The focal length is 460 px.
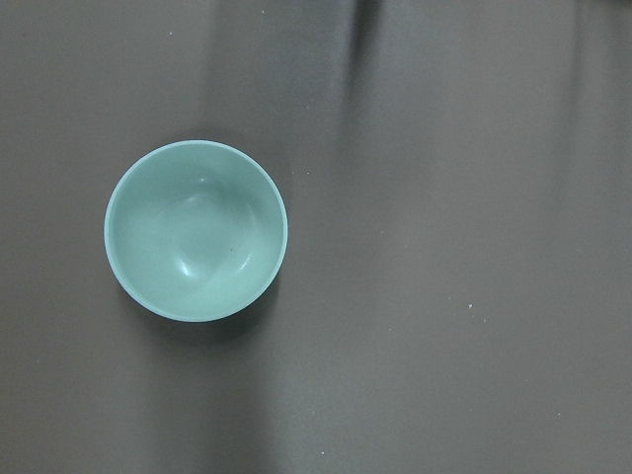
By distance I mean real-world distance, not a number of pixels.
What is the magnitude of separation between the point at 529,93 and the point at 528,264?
0.155 m

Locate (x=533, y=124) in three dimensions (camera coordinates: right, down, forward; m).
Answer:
(0.195, -0.100, 0.412)

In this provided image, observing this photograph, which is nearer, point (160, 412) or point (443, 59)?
point (160, 412)

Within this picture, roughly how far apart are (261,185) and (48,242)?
0.193 m

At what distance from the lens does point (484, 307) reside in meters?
0.401

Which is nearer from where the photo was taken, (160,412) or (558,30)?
(160,412)

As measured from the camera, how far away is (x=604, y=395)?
1.317 feet

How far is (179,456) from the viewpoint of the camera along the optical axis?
15.07 inches

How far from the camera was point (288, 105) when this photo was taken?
0.404 meters

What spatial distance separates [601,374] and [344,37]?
0.377 metres

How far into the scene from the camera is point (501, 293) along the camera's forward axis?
40.2 centimetres

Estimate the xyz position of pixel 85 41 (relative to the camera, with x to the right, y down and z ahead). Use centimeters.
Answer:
(-20.3, -17.0, 39.9)

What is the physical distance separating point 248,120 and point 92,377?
0.256 m

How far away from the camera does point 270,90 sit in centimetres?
40.4

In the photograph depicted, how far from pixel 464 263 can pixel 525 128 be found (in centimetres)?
13.4

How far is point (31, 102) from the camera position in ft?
1.293

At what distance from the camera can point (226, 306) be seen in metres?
0.348

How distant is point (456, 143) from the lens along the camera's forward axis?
40.8cm

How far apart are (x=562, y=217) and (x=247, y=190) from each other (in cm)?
27.9

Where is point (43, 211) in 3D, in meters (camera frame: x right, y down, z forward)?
(-0.233, -0.020, 0.389)
